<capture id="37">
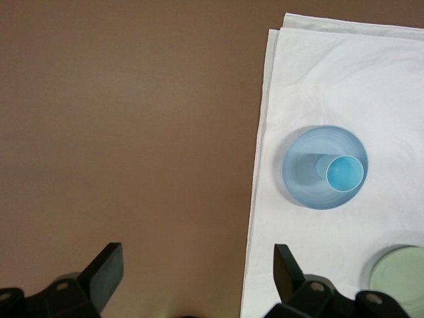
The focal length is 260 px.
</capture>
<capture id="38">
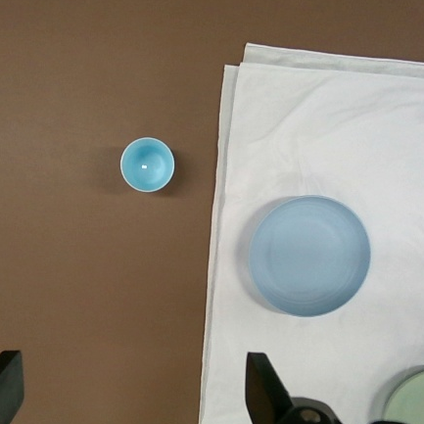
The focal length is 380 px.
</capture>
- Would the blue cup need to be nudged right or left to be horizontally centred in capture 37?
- Left.
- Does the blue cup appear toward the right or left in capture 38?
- Left.
